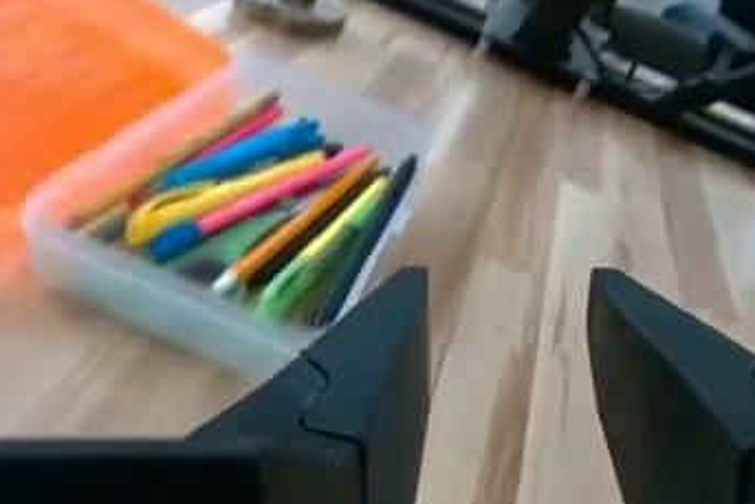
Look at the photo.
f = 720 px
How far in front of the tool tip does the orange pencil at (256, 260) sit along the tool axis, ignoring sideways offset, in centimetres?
It's 19.2 centimetres.
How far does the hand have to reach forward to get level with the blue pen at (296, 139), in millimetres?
About 304 millimetres.
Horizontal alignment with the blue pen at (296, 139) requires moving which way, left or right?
Going by the photo, left.
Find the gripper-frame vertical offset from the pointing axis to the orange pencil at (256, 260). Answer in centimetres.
It's 8.7 centimetres down in the gripper's frame.
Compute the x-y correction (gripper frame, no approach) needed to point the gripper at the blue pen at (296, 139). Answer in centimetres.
Shift 10.4 centimetres left and 6.4 centimetres down.
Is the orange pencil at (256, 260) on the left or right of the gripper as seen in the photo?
Left, as far as I can tell.
